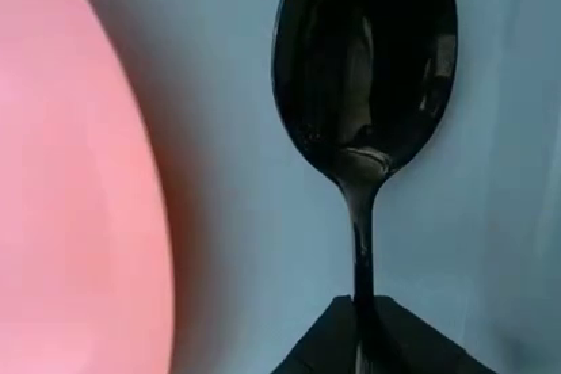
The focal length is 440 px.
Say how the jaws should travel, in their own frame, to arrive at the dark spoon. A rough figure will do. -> You'd move 0 centimeters to the left, 6 centimeters up and 1 centimeter forward.
